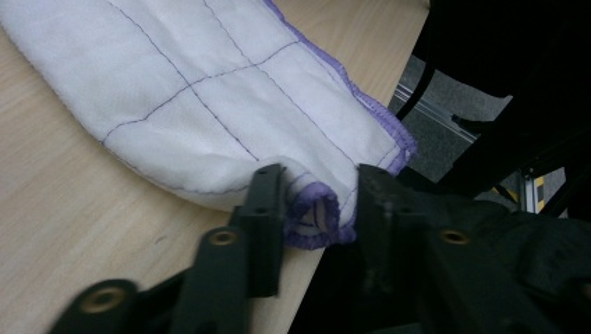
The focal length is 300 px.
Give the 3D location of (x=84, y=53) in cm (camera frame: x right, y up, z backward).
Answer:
(-8.4, 4.5, -11.9)

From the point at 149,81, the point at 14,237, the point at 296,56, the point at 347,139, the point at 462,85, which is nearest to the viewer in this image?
the point at 14,237

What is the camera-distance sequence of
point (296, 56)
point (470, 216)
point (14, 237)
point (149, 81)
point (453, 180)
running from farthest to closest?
1. point (453, 180)
2. point (470, 216)
3. point (296, 56)
4. point (149, 81)
5. point (14, 237)

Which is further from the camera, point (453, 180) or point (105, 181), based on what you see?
point (453, 180)

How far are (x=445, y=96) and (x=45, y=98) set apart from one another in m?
1.45

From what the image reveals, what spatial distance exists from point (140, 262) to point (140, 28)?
0.11 meters

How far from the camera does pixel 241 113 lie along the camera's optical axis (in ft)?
0.42

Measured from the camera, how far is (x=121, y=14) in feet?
0.47

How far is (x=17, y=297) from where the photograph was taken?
0.303 feet

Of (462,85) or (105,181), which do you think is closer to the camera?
(105,181)

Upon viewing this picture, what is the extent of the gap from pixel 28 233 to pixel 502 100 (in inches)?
70.93

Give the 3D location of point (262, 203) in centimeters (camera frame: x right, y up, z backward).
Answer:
(-0.8, -0.9, -7.7)

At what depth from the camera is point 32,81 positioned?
0.12 meters

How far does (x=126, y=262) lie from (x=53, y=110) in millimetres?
71

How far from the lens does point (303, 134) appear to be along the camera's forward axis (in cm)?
14.5

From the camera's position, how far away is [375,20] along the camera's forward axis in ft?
0.78

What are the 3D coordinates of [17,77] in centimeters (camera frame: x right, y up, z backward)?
(-11.5, 3.7, -12.4)

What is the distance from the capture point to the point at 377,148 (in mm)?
157

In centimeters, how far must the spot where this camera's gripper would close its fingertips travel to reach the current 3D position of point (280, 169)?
2.2

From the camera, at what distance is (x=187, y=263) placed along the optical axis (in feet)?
0.37

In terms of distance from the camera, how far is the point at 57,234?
103mm

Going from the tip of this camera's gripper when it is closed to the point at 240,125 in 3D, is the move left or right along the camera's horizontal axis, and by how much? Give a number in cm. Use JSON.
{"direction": "left", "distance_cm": 3.2}

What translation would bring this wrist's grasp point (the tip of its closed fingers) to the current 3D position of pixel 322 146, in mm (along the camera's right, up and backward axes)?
(3, 17, -30)

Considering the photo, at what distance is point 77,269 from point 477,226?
0.975 feet

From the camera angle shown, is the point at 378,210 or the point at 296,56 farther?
the point at 296,56

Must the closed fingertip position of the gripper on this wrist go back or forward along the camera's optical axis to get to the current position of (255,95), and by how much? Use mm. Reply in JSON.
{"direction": "forward", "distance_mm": 37}

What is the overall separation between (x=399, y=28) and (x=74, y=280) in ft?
0.86
